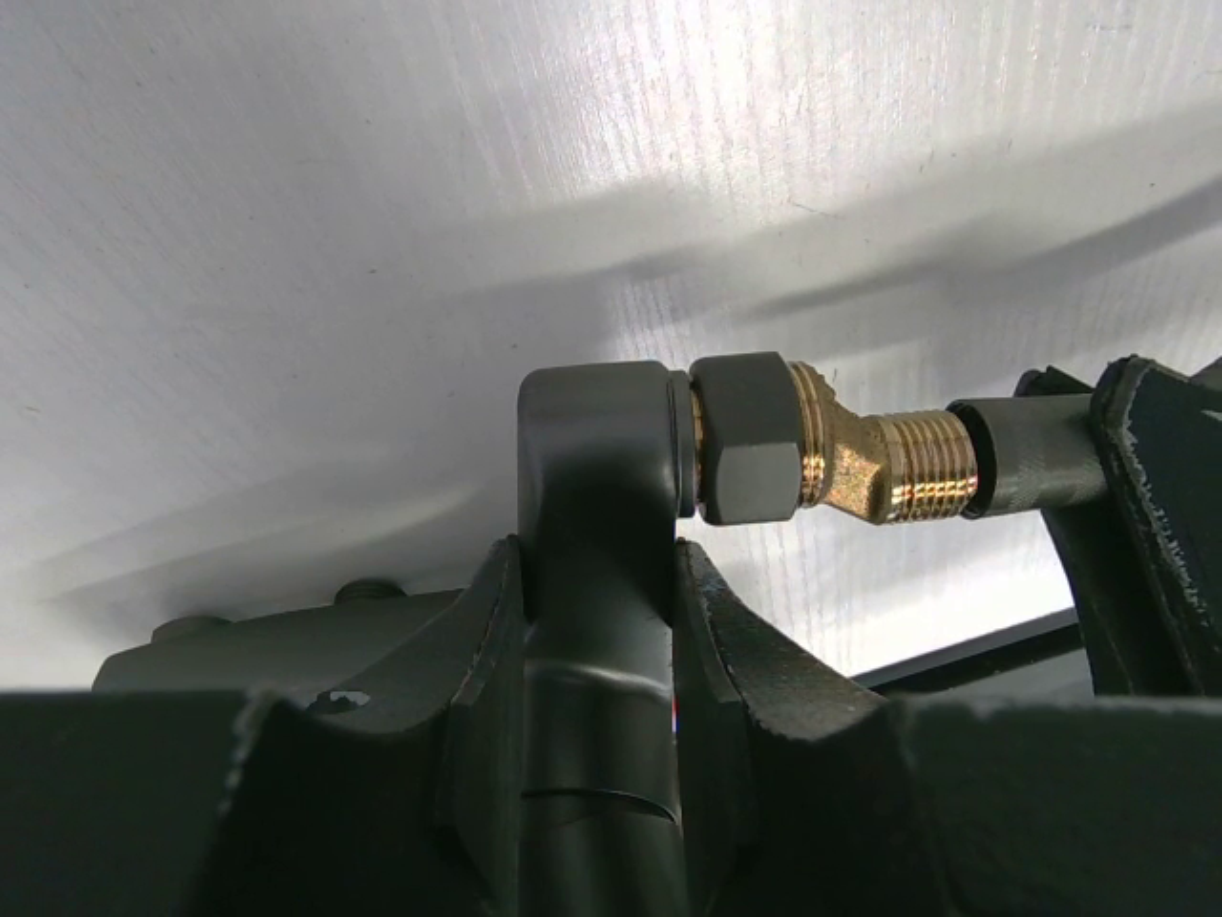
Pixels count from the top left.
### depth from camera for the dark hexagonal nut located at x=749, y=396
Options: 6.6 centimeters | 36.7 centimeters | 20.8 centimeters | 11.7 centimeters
11.7 centimeters

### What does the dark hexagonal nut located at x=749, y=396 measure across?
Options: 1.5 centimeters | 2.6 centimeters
1.5 centimeters

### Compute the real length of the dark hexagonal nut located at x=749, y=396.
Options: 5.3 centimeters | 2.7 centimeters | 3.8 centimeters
2.7 centimeters

